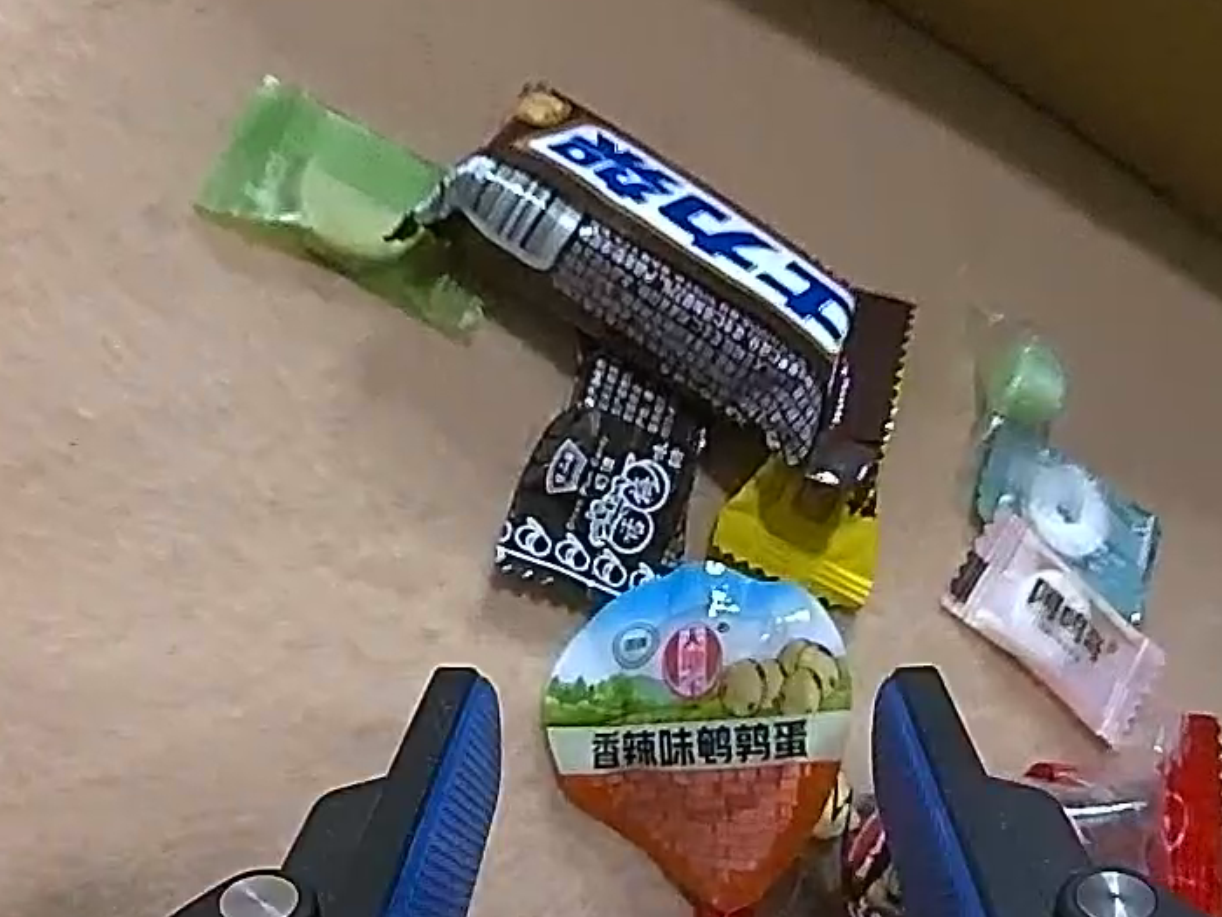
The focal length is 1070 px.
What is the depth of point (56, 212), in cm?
13.3
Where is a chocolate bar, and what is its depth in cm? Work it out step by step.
Location: (634, 247)
Edge pixels: (485, 146), (891, 413)
Span in the image = √((891 − 485)² + (413 − 146)²) = 486 px
Actual span ≈ 7.2 cm
Distance from the camera = focal length × actual span / span in the image = 1070 × 7.2 / 486 = 15.9 cm
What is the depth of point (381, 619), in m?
0.141
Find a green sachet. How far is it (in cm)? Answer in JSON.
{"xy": [304, 175], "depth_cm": 14.8}
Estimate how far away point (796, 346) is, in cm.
15.0
